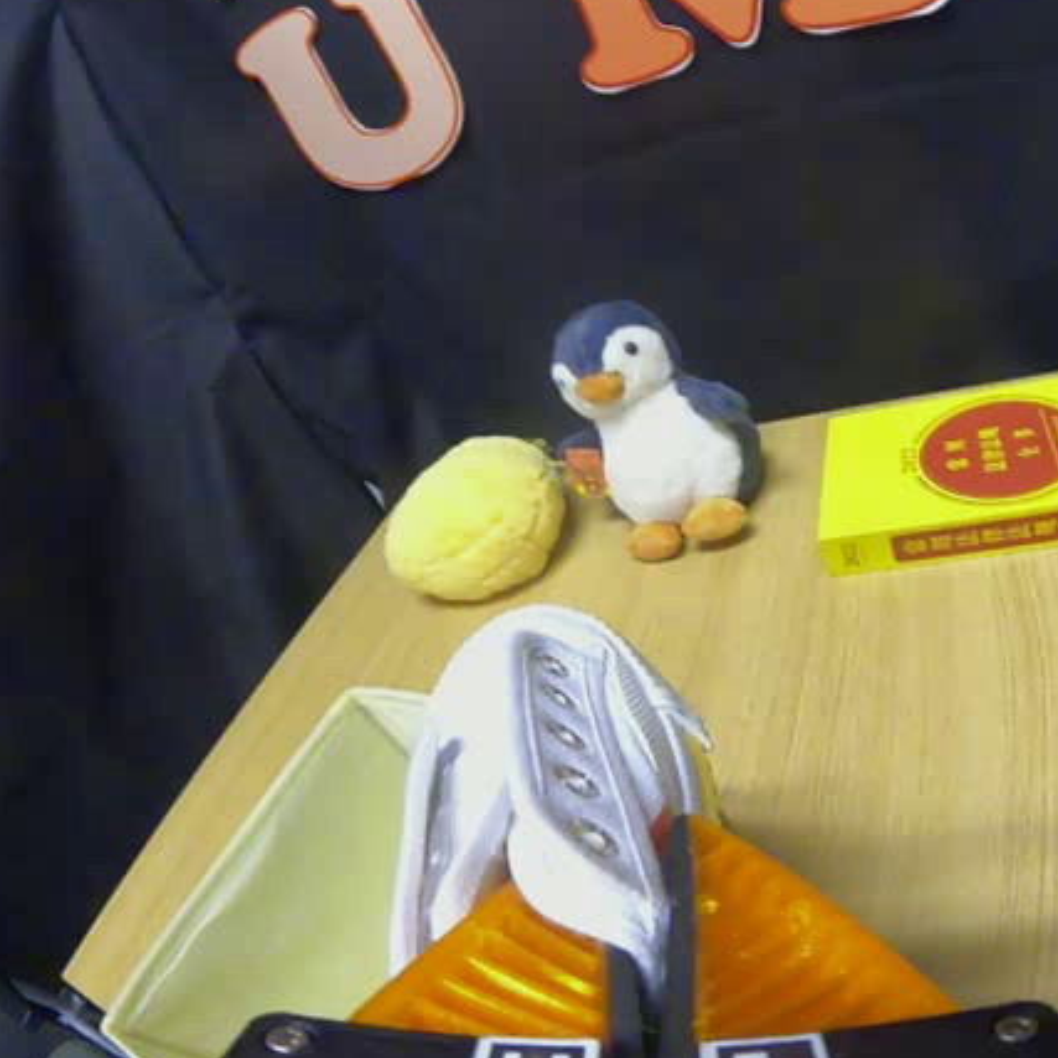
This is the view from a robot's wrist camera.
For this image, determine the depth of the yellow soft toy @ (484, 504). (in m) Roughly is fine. Roughly 0.66 metres from the viewpoint.
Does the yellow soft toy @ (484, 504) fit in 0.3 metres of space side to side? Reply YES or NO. YES
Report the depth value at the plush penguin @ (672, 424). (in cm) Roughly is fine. Approximately 63 centimetres.
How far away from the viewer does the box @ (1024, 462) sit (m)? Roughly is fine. Somewhere near 0.54 metres.
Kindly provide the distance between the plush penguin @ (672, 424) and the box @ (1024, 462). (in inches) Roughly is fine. roughly 11 inches
